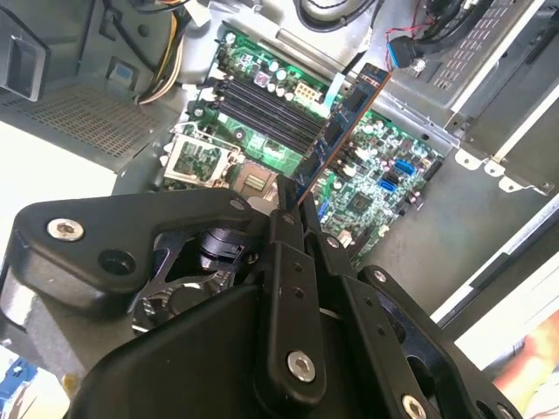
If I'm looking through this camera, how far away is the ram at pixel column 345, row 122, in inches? 5.5 inches
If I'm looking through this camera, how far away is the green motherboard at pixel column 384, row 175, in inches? 14.0 inches
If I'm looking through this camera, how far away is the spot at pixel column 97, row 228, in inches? 2.9 inches
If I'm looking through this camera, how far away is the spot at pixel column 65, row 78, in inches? 11.1 inches
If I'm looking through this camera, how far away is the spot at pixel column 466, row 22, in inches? 8.7 inches
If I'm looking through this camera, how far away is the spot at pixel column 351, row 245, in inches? 15.5 inches
